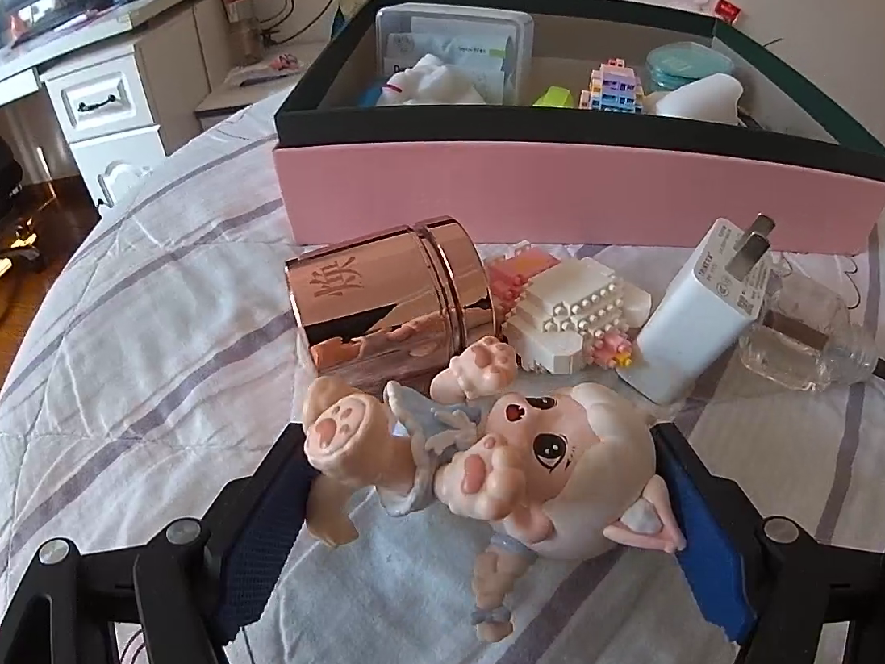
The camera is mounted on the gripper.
Would denying that the rose-gold jar is to the left of the doll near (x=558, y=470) be a mistake?

yes

From the camera's view, can you rule out the rose-gold jar being to the left of the doll?

no

If the rose-gold jar and the doll swapped places, would the rose-gold jar end up closer to the camera than it is now?

yes

In a depth image where larger numbers mean farther from the camera, which would have the smaller value, the doll or the rose-gold jar?

the doll

